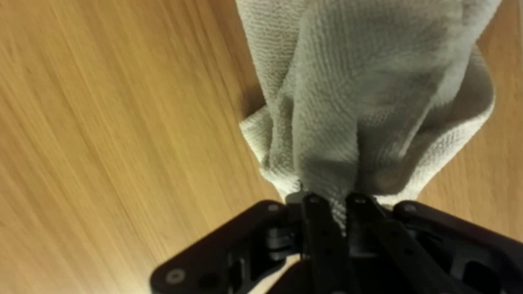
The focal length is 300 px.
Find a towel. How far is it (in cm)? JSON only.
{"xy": [373, 70], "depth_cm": 13.4}
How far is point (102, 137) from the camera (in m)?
0.194
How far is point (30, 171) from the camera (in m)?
0.212
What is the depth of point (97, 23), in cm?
16.6
